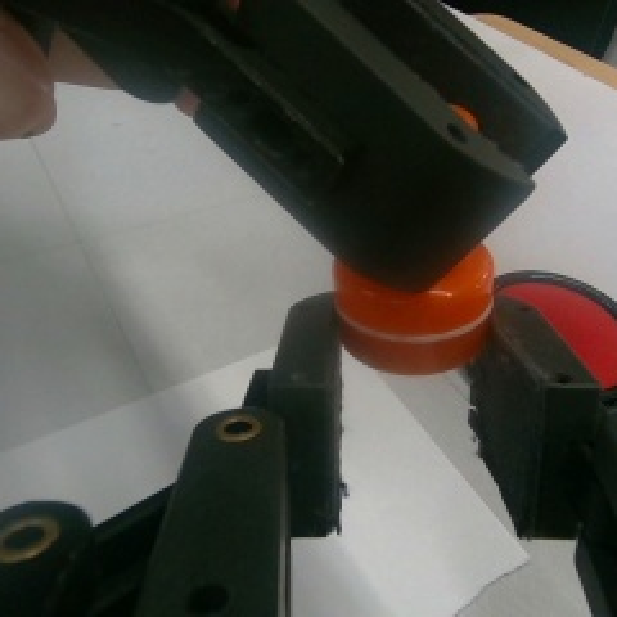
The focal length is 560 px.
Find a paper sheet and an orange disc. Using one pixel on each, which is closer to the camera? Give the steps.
Paper sheet: at (425, 546), depth ≈ 15.6 cm
Orange disc: at (410, 332), depth ≈ 8.1 cm
Depths: 8.1 < 15.6
Answer: orange disc
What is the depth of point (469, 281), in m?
0.08
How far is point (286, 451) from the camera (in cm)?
7.2
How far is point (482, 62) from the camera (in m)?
0.10
